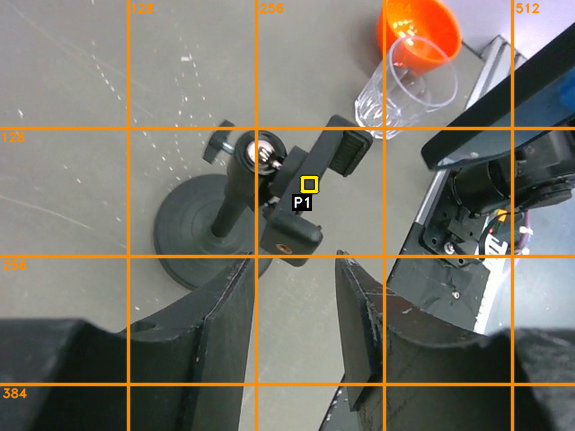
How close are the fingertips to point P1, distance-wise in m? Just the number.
0.03

